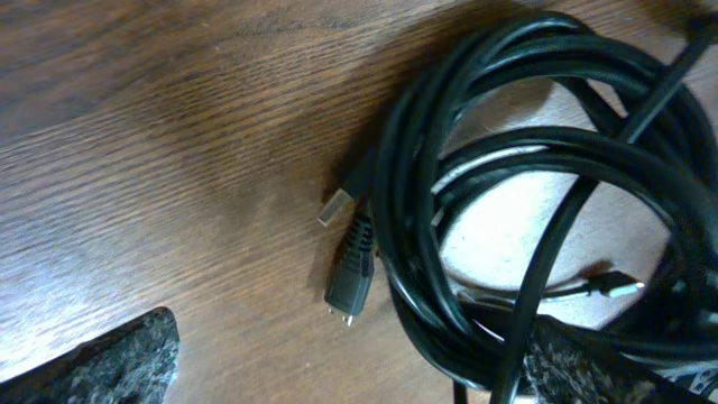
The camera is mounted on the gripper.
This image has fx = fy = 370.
Pixel x=20, y=177 has a depth from the camera of 3.7 inches.
The camera's distance to pixel x=533, y=368 comes out to 3.7 inches.
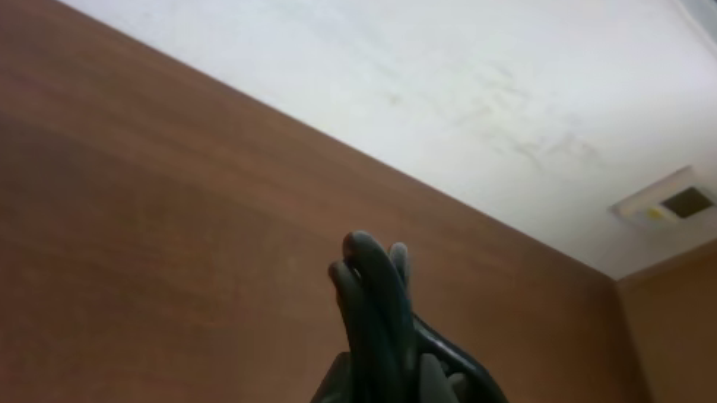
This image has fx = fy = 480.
Pixel x=694, y=294 has a depth from the camera of 30.9 inches.
The camera's distance to pixel x=148, y=158 comes out to 17.9 inches.
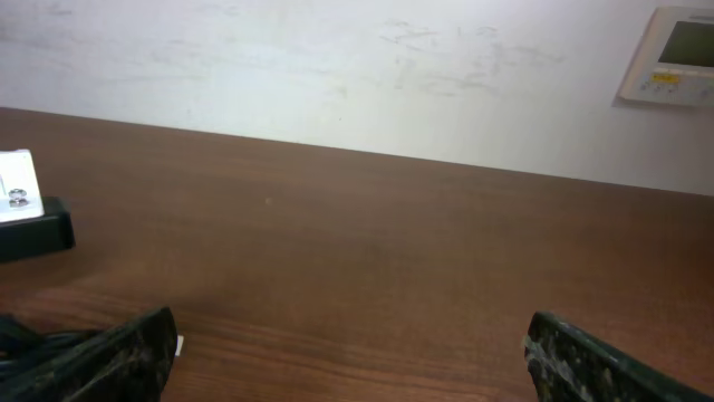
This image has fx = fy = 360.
Pixel x=623, y=269 has a depth from the camera of 16.0 inches.
The camera's distance to pixel x=56, y=53 comes out to 23.6 inches.
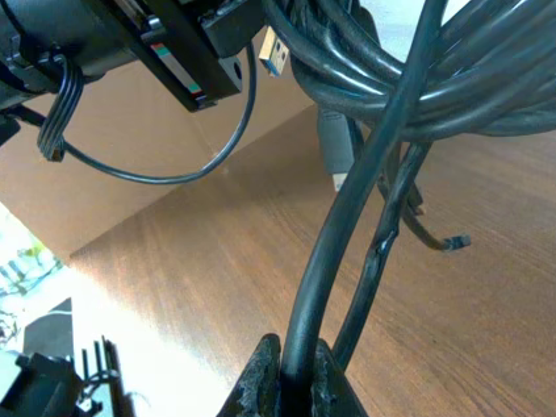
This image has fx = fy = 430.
Pixel x=118, y=345 has a depth from the camera of 25.8 inches.
The camera's distance to pixel x=118, y=201 comes out to 37.5 inches.
